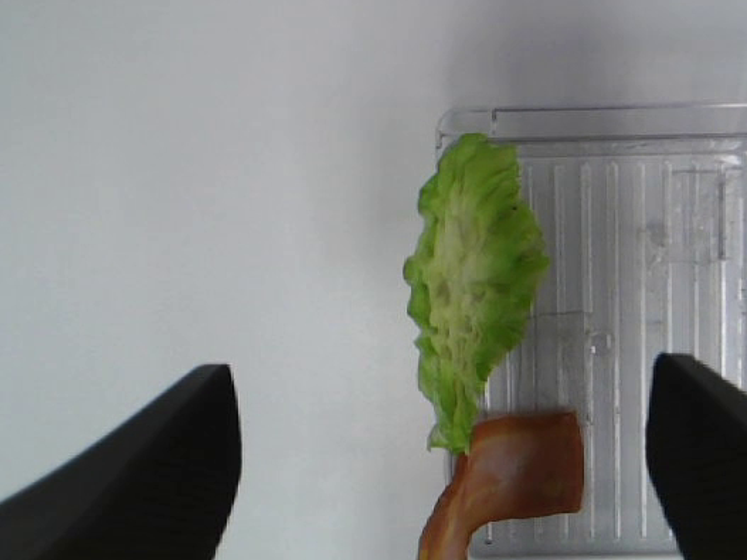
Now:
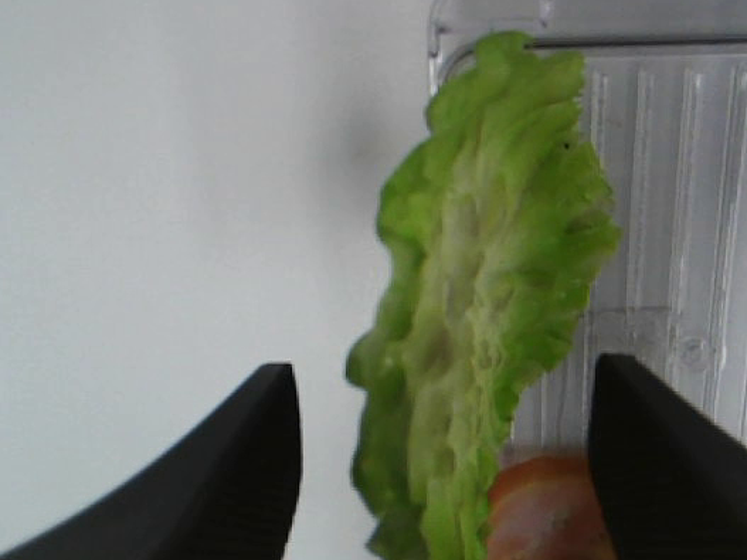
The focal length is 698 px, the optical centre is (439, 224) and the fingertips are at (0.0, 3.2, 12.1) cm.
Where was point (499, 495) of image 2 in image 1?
[478, 439]
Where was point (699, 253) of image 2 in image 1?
[598, 277]
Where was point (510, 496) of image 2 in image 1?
[486, 442]
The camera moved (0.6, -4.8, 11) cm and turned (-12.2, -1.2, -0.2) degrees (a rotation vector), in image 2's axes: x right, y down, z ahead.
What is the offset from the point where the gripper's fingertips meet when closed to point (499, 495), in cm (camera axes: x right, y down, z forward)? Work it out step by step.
Same point in image 1: (478, 439)
Lens distortion: small
Corrected for the turn = (478, 439) rotated by (12.2, 1.2, 0.2) degrees = (490, 284)
Parallax in y = 284 − 495 = -211 px
Pixels from centre = 284 − 224 = 60 px
Depth = (focal length × move down − pixels from centre × move ahead) ÷ parallax = (698 × (-4.8) − 60 × 11) ÷ (-211) = (-3350.4 − 660) ÷ (-211) = -4010.4 ÷ (-211) = 19.0 cm
Right of the camera = (x − centre x) × depth ÷ focal length = (499 − 439) × 19.0 ÷ 698 = 1.6 cm
Down from the camera = (y − centre y) × depth ÷ focal length = (495 − 224) × 19.0 ÷ 698 = 7.4 cm
Offset = (right, down, depth) − fingertips = (1.6, 7.4, 19.0) − (0.0, 3.2, 12.1) = (1.6, 4.2, 6.9) cm
Between the fingers? no
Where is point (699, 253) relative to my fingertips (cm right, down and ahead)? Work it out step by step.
Same point in image 1: (598, 277)
Lens distortion: small
Corrected for the turn = (598, 277) rotated by (12.2, 1.2, 0.2) degrees = (615, 128)
Parallax in y = 128 − 253 = -125 px
Pixels from centre = 128 − 224 = -96 px
Depth = (focal length × move down − pixels from centre × move ahead) ÷ parallax = (698 × (-4.8) − (-96) × 11) ÷ (-125) = (-3350.4 − (-1056)) ÷ (-125) = -2294.4 ÷ (-125) = 18.4 cm
Right of the camera = (x − centre x) × depth ÷ focal length = (699 − 439) × 18.4 ÷ 698 = 6.9 cm
Down from the camera = (y − centre y) × depth ÷ focal length = (253 − 224) × 18.4 ÷ 698 = 0.8 cm
Offset = (right, down, depth) − fingertips = (6.9, 0.8, 18.4) − (0.0, 3.2, 12.1) = (6.9, -2.4, 6.3) cm
Between the fingers? no
